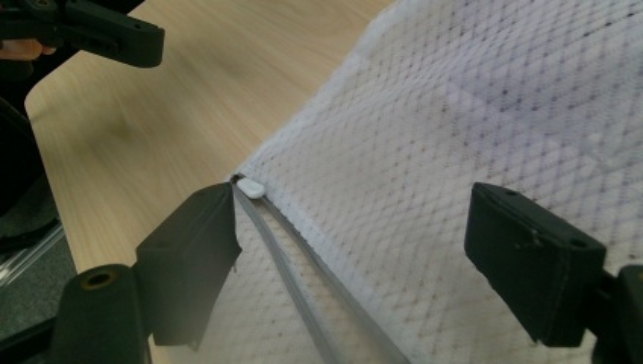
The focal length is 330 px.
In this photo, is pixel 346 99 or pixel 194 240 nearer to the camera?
pixel 194 240

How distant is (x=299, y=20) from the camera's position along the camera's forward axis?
0.263 metres

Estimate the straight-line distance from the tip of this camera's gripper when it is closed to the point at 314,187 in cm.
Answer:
7.8

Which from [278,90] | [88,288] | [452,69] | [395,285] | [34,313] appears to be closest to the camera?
[88,288]

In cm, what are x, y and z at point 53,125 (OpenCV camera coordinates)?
(-24.8, -5.2, 30.3)

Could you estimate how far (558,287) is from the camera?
2.46 inches

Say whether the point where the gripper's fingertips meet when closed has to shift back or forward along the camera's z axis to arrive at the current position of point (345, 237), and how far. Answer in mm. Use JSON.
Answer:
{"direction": "forward", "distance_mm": 54}

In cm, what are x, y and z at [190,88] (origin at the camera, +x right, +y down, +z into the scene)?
(-10.6, -7.5, 26.6)

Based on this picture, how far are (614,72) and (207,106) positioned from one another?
0.237 m

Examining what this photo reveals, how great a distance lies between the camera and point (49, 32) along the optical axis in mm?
148

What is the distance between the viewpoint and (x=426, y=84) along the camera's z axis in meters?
0.180

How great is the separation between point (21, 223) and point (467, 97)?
160.9cm

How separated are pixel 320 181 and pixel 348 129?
0.113ft

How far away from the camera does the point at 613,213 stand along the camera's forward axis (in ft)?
0.425

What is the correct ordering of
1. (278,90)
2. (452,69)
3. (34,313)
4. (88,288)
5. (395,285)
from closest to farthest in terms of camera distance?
(88,288), (395,285), (452,69), (278,90), (34,313)

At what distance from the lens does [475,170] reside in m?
0.157

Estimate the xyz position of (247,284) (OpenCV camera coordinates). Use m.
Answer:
(-0.038, 0.054, 0.173)

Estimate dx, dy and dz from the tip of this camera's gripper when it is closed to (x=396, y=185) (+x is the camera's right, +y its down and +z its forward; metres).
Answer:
(0.030, -0.004, 0.056)

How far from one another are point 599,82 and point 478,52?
55mm

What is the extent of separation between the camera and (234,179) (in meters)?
0.206

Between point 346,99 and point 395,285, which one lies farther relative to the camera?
point 346,99

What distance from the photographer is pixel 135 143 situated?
0.257 meters

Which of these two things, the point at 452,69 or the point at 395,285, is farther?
the point at 452,69

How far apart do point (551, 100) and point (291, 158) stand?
135 mm

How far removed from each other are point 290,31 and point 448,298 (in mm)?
223

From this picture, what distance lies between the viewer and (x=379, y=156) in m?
0.178

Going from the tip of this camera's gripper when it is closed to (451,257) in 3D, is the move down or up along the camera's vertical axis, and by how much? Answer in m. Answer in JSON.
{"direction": "down", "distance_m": 0.027}
